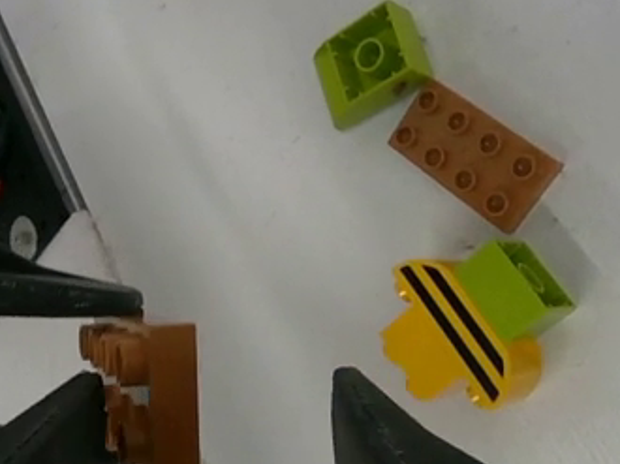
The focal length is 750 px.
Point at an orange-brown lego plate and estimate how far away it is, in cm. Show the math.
Position in the image: (489, 164)
Edges: (450, 191), (497, 120)
Apparent size = sqrt((497 - 450)^2 + (191 - 120)^2) = 85 px
True size: about 3.1 cm
Depth = focal length * true size / apparent size = 750 * 3.1 / 85 = 27.4 cm
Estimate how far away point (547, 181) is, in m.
0.268
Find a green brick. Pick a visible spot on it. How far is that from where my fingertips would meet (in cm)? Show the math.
Where the fingertips would meet: at (218, 387), depth: about 14.9 cm
Green brick: at (372, 61), depth: about 30.5 cm
Forward = object depth - fingertip depth = 30.5 - 14.9 = 15.6 cm
Right of the fingertips: about 5.8 cm
Down from the fingertips: about -11.4 cm
Total distance = sqrt(forward^2 + right^2 + down^2) = sqrt(15.6^2 + 5.8^2 + (-11.4)^2) = 20.2 cm
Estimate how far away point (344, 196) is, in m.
0.331
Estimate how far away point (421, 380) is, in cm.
27.5
